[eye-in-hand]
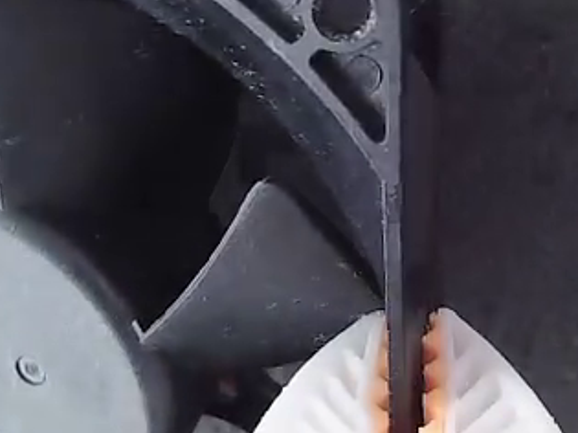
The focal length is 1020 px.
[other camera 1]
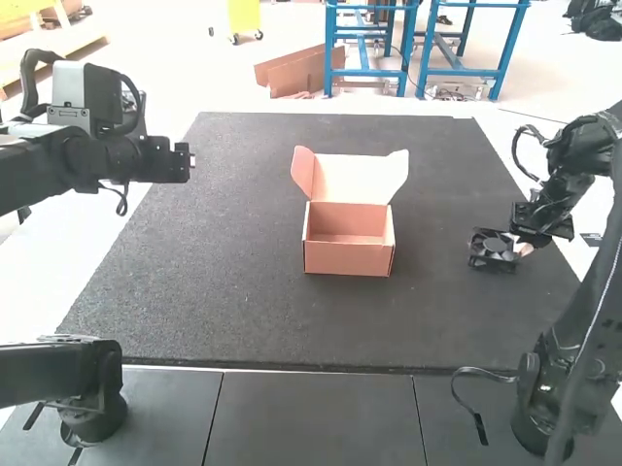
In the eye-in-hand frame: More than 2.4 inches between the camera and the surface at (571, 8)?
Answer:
Yes
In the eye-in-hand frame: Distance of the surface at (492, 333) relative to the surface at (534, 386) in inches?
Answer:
0.5 inches
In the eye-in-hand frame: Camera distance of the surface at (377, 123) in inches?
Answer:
4.7 inches
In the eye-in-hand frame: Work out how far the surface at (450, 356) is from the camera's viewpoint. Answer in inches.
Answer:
5.4 inches
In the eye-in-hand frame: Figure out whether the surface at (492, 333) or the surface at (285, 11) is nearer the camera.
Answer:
The surface at (285, 11)
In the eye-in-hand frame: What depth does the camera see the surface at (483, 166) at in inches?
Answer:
5.8 inches
